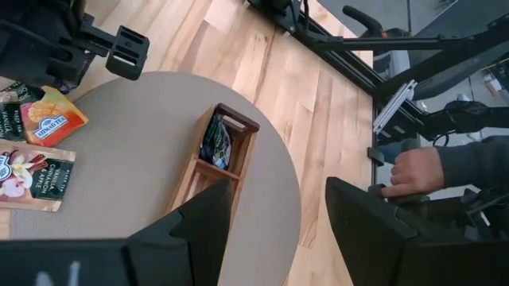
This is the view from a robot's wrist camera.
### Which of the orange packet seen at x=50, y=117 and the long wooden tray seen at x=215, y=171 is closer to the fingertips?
The long wooden tray.

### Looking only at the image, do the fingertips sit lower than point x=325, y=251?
No.

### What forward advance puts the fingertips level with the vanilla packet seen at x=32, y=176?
~14.1 cm.

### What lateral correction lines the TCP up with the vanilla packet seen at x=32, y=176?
Left: 24.5 cm.

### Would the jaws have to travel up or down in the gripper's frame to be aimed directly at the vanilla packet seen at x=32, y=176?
Down.

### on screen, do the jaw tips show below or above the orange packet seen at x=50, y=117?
Below.

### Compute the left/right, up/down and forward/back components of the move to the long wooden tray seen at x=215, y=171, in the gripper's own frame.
Left: 6.7 cm, down: 9.6 cm, forward: 21.6 cm.

